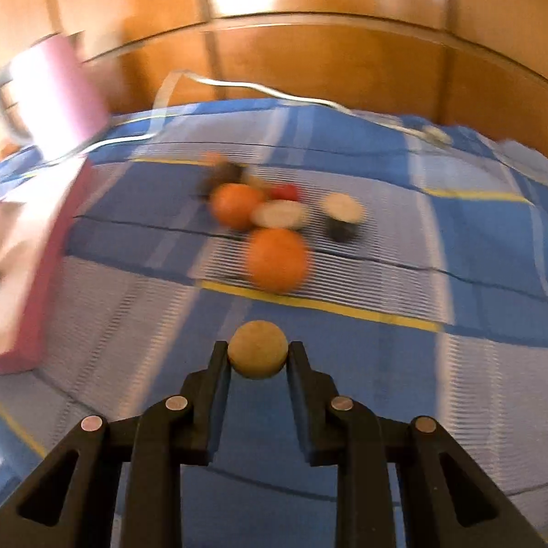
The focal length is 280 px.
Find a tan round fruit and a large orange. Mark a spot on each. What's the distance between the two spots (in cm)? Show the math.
Tan round fruit: at (257, 346), depth ≈ 10.6 cm
Large orange: at (278, 257), depth ≈ 15.8 cm
Offset across the image ≈ 3.9 cm
Depth offset = 15.8 - 10.6 = 5.2 cm
Total distance = √(offset across the image² + depth offset²) = √(3.9² + 5.2²) = 6.5 cm
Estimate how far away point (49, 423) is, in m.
0.123
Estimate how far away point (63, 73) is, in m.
0.283
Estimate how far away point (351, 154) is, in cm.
28.0
